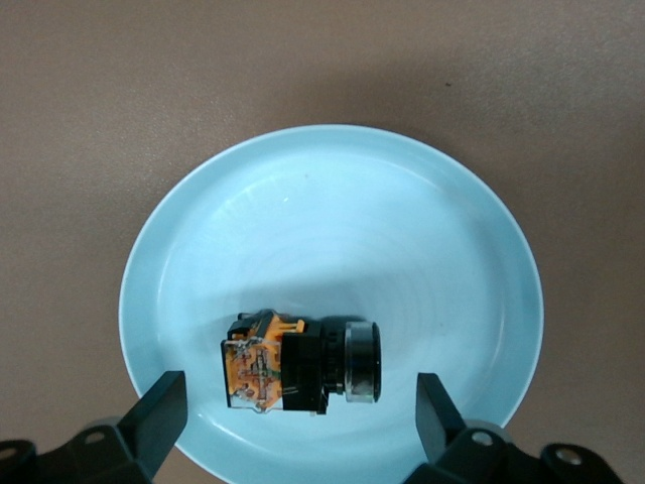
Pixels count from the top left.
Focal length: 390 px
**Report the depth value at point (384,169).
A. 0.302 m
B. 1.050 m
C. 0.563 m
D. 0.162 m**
D

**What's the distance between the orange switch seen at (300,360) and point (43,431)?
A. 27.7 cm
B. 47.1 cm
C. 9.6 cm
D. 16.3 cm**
D

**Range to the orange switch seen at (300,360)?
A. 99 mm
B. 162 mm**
B

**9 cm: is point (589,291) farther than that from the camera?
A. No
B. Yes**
B

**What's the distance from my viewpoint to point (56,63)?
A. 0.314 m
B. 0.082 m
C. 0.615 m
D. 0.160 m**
D

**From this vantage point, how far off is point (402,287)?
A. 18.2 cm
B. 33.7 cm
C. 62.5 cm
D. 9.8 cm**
A

